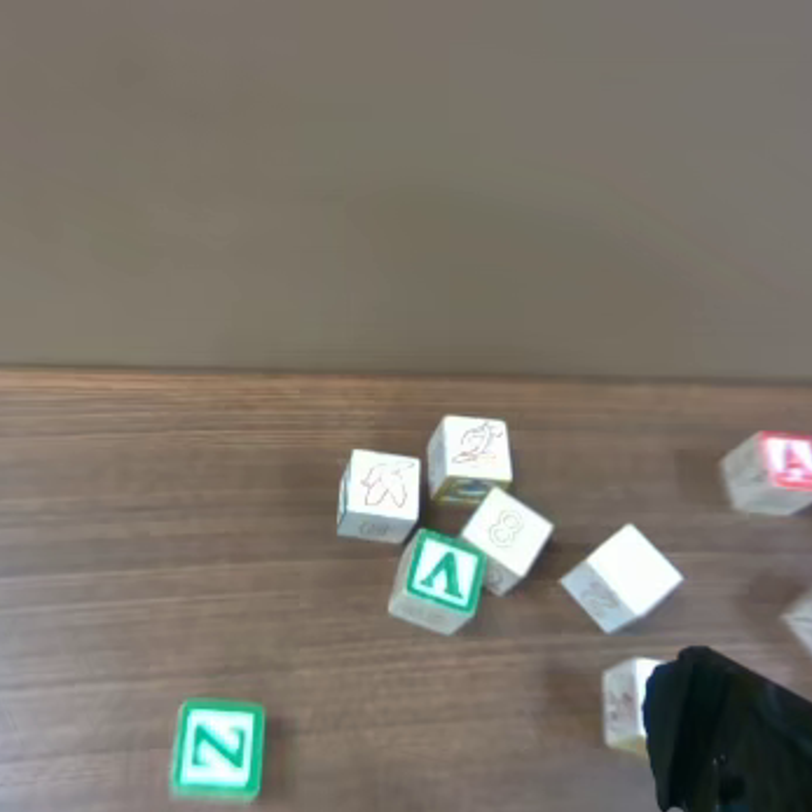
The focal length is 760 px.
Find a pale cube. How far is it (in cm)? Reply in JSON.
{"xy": [504, 530], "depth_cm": 32.6}
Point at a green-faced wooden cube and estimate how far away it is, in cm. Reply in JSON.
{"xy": [218, 733], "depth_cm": 27.2}
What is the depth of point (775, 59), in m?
0.250
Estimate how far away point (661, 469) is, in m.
0.388
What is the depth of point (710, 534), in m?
0.372
